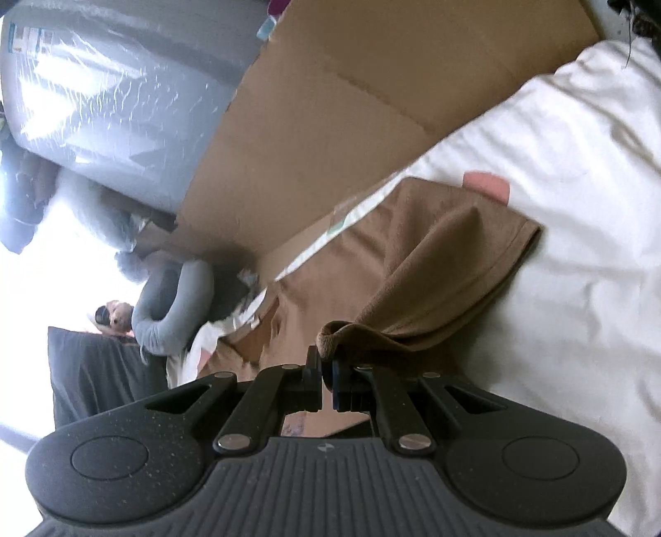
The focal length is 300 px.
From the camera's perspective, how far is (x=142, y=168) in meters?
0.51

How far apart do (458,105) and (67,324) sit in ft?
3.38

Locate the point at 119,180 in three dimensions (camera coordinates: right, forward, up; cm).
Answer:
(-46.7, 55.1, 22.6)

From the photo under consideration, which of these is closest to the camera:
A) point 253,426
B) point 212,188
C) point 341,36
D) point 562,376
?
point 253,426

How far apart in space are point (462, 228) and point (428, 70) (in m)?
0.17

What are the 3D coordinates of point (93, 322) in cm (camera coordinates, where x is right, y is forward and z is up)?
(-68.7, 70.8, -12.2)

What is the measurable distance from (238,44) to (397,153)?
10.32 inches

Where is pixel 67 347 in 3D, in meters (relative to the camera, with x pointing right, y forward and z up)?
(-0.727, 0.620, -0.187)

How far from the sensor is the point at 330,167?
38.8cm

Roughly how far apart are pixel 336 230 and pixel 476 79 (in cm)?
25.1

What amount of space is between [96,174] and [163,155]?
0.822 ft

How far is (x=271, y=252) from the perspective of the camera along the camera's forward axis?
0.66m

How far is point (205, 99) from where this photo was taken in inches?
14.29

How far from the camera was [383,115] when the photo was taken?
29.1cm

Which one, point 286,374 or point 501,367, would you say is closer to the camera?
point 286,374

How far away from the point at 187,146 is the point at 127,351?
565 mm

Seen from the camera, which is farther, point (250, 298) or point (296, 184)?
point (250, 298)

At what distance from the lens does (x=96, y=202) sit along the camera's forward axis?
57.6 centimetres

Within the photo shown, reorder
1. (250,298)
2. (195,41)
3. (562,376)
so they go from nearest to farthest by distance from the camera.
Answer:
(562,376) → (195,41) → (250,298)

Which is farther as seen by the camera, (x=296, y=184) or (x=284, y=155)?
(x=296, y=184)

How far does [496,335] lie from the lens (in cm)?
17.4

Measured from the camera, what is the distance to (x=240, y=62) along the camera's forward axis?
0.33m

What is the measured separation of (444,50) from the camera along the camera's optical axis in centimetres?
20.1
